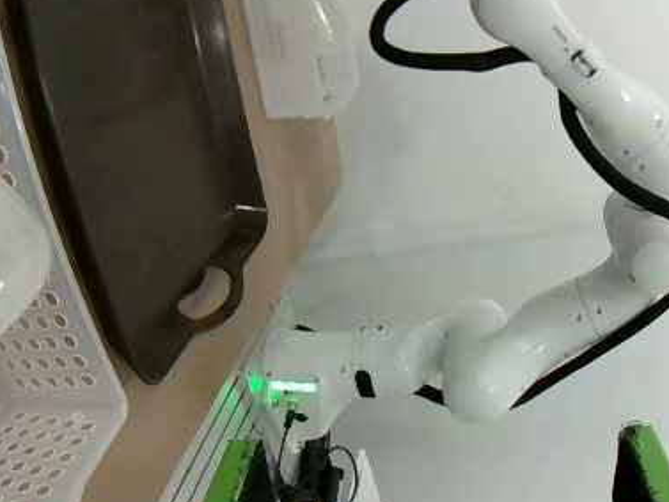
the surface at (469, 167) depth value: 1.68 m
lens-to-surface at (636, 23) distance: 1.40 m
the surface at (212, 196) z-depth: 0.60 m
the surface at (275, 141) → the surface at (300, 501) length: 0.62 m
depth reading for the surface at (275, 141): 0.79 m
